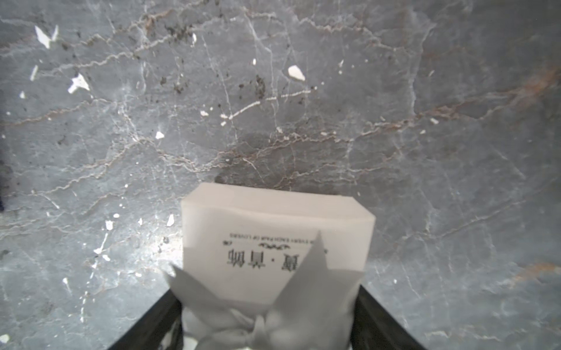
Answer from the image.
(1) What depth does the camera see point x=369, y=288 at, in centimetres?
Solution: It's about 11.9 centimetres away.
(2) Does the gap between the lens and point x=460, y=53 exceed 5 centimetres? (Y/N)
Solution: Y
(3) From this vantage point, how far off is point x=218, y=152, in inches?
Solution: 4.1 inches or so.
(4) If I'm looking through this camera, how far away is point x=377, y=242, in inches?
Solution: The depth is 4.5 inches.
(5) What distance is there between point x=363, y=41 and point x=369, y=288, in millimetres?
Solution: Roughly 128 millimetres in a straight line.
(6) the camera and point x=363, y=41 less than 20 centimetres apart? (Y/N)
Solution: Y
